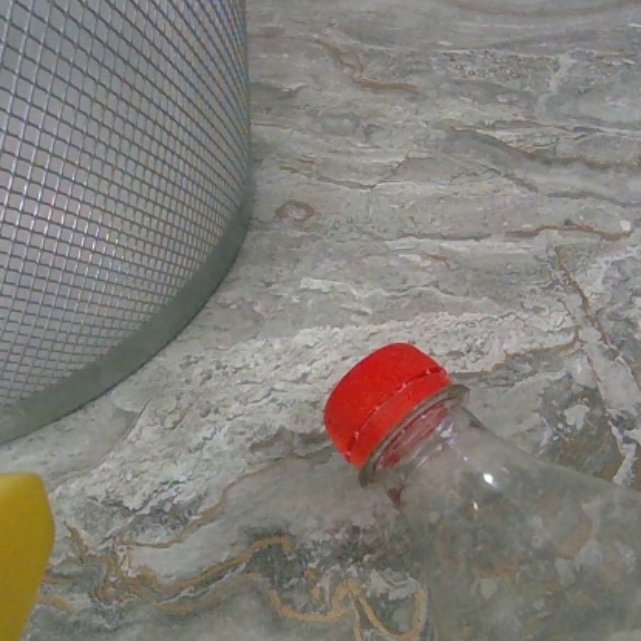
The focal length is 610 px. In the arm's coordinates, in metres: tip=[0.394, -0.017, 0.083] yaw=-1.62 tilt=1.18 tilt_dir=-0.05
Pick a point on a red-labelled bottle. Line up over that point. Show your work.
Red-labelled bottle: at (530, 549)
Spot straight below the gripper: (348, 608)
Offset right in the image ≈ 0.046 m
Offset up in the image ≈ 0.013 m
Image right, in the arm's axes = (cos(yaw), sin(yaw)) = (cos(-1.62), sin(-1.62)) = (-0.049, -0.999)
Image up, in the arm's axes = (-sin(yaw), cos(yaw)) = (0.999, -0.049)
Move = offset right × image right + offset up × image up = 0.046 × (-0.049, -0.999) + 0.013 × (0.999, -0.049) = (0.011, -0.047) m
Target = tip + move = (0.394, -0.017) + (0.011, -0.047) = (0.405, -0.064) m
Distance to move = √(0.011² + (-0.047)²) = 0.048 m
Lined up before the move (within 0.02 m)? 0.048 ≥ 0.02, so no
